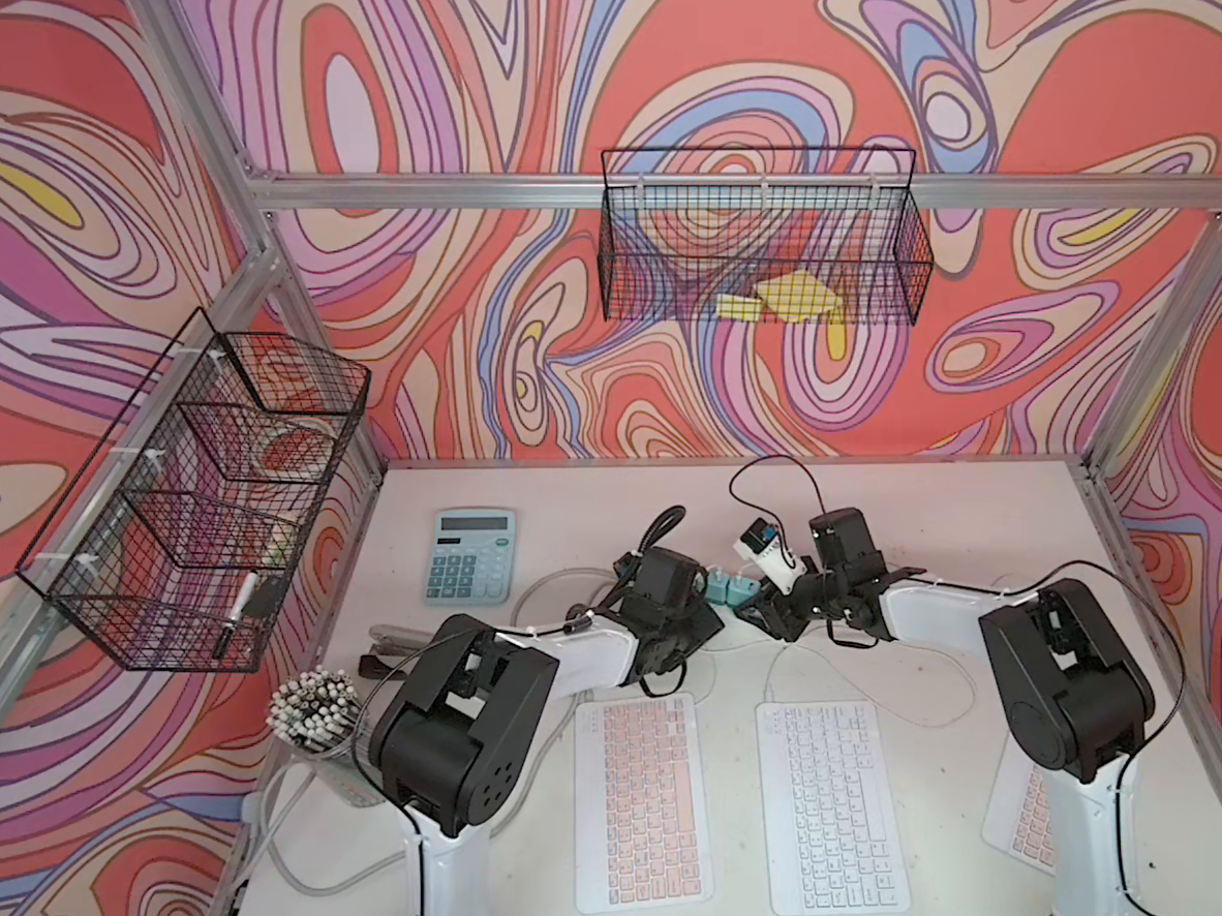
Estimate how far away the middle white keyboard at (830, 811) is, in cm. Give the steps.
Actual size ≈ 15.3 cm
Edges: (764, 817), (895, 805)
Size in pixels = sqrt((895 - 764)^2 + (817 - 805)^2) = 132 px
Focal length ≈ 760 px
Distance from the camera = focal length * actual size / size in pixels = 760 * 15.3 / 132 = 88.1 cm
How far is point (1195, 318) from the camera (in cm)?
103.4
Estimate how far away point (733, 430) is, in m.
1.233
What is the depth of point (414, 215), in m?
0.958
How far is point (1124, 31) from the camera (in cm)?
80.8
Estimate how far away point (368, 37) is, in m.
0.807
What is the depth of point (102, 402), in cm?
70.6
